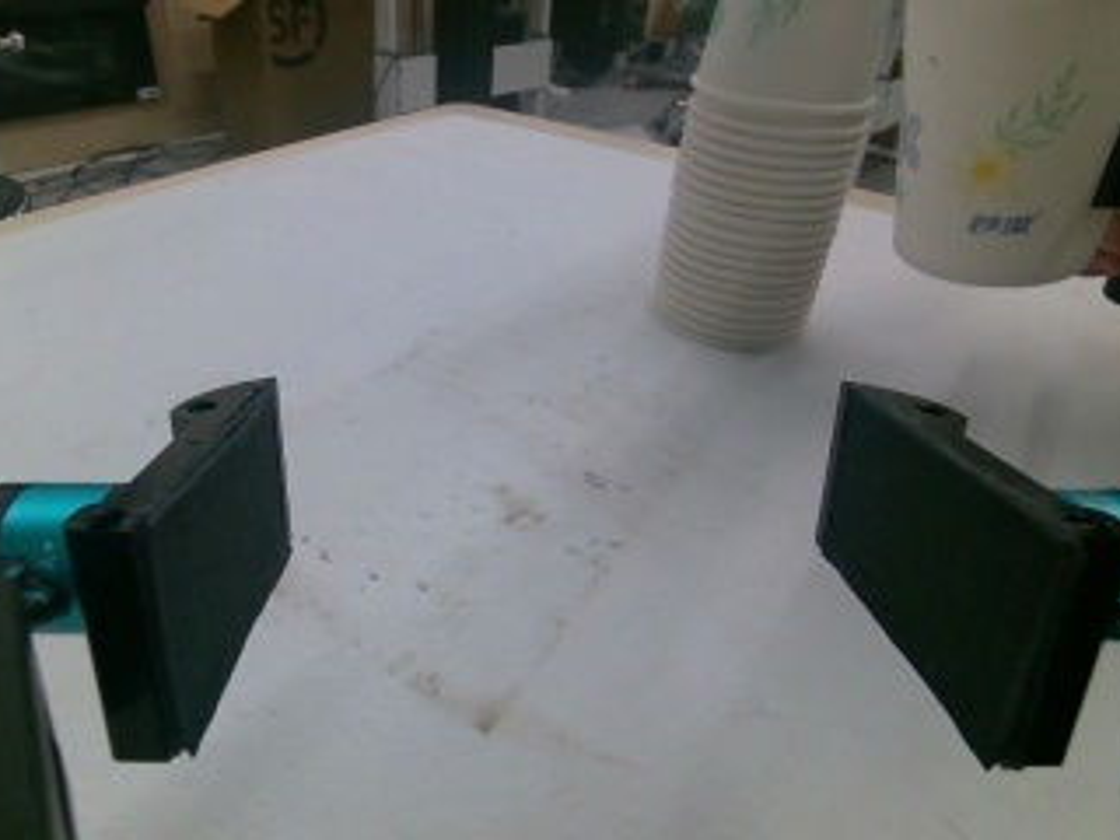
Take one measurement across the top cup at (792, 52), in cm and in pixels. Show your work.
Actual span ≈ 6.2 cm
Edges: (705, 52), (880, 52)
Apparent span = 880 - 705 = 175 px
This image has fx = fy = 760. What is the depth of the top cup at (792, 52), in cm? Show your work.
Distance from the camera = focal length × actual span / apparent span = 760 × 6.2 / 175 = 26.9 cm
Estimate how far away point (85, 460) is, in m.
0.249
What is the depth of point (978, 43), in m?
0.185
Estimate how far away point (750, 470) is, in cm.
26.5
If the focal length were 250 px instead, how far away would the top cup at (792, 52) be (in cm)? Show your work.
Distance from the camera = focal length × actual span / apparent span = 250 × 6.2 / 175 = 8.9 cm
